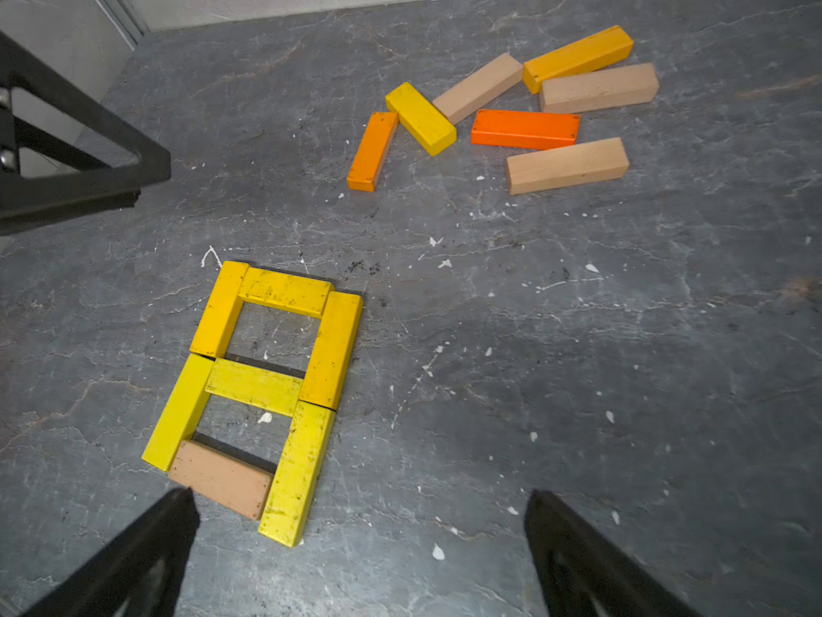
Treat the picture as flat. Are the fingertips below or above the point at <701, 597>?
Above.
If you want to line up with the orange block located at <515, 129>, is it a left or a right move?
Right.
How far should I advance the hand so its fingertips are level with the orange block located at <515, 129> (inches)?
11.6 in.
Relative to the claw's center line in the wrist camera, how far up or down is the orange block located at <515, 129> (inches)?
Up by 3.3 in.
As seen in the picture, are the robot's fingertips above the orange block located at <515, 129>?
No.
